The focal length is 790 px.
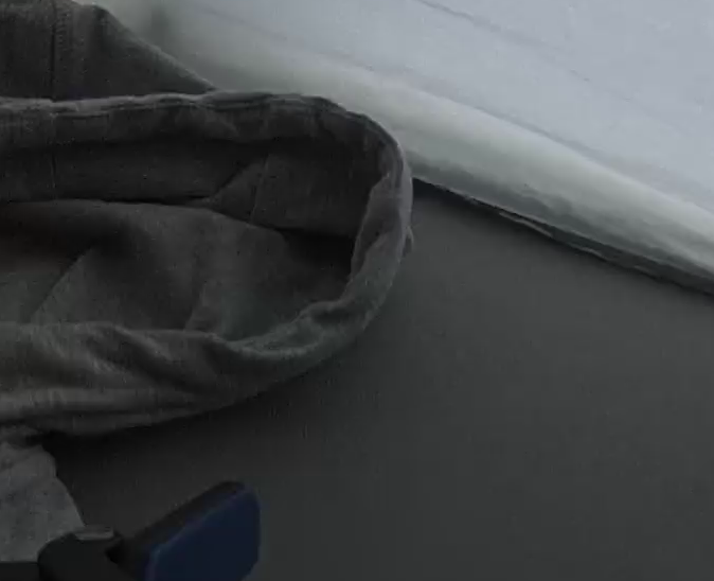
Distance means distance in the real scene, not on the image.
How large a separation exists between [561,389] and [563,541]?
0.059 metres

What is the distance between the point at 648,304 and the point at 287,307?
0.145m

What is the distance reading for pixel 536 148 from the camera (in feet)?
0.856

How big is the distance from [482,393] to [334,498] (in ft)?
0.214

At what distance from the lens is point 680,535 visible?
226 mm

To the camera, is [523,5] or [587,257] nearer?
[523,5]

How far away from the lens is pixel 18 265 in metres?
0.249

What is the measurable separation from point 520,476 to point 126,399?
118 millimetres

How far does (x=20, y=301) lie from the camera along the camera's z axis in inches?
9.46

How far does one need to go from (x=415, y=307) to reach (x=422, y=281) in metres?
0.014

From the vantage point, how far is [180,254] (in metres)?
0.254

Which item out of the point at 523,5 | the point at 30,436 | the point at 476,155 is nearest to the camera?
the point at 30,436

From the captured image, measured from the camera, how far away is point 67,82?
0.935 ft

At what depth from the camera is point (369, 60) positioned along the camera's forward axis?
9.79 inches

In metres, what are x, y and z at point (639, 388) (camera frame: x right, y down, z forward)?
(0.100, 0.035, 0.267)

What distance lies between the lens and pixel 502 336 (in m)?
0.270

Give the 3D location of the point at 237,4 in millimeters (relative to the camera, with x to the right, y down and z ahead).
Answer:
(-41, -92, 244)

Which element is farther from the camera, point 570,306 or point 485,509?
point 570,306

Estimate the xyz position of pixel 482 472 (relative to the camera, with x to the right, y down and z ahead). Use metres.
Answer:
(0.037, 0.054, 0.230)

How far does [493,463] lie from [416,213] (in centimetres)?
11.1

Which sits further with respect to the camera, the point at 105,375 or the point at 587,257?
the point at 587,257

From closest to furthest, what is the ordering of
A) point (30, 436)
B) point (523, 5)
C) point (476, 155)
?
point (30, 436)
point (523, 5)
point (476, 155)

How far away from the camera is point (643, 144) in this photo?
0.247 m
